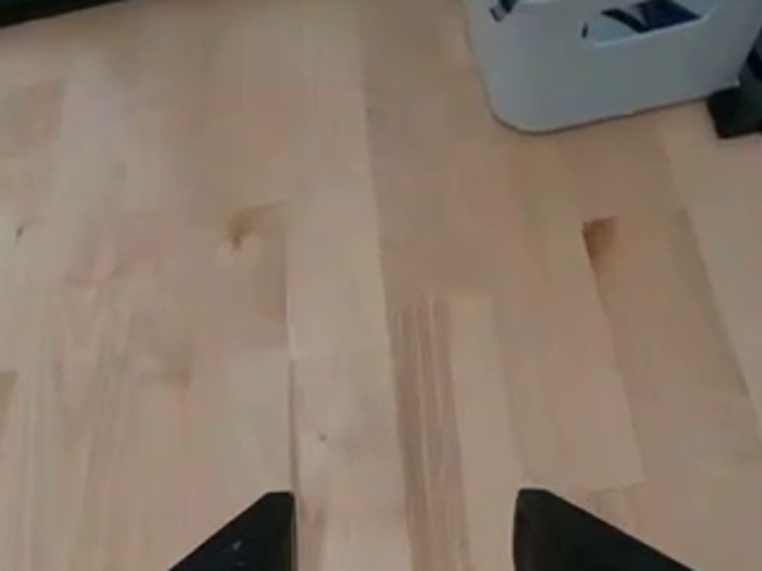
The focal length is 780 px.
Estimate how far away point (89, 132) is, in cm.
46.0
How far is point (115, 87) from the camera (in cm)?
47.5
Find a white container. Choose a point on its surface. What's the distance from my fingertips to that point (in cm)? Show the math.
Where the fingertips would meet: pixel (405, 534), depth ≈ 11.0 cm
White container: pixel (574, 70), depth ≈ 35.2 cm
Forward = object depth − fingertip depth = 35.2 − 11.0 = 24.2 cm
Right of the fingertips ≈ 10.0 cm
Down from the fingertips ≈ -16.9 cm
Distance = √(forward² + right² + down²) = √(24.2² + 10.0² + (-16.9)²) = 31.2 cm
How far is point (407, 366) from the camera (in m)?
0.34
